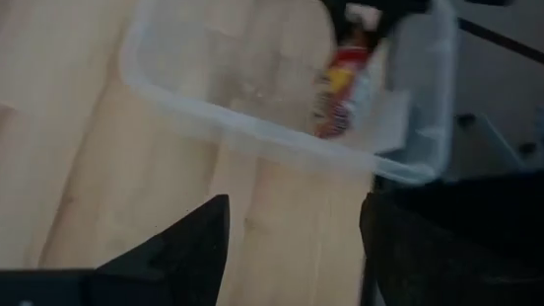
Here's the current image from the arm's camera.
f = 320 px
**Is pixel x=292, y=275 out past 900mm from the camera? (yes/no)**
no

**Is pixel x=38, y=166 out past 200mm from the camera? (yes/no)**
yes

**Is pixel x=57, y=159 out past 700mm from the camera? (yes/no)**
no

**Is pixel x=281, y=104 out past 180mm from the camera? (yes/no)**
yes

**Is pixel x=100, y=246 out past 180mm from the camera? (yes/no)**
yes

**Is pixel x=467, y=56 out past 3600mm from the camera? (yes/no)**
no

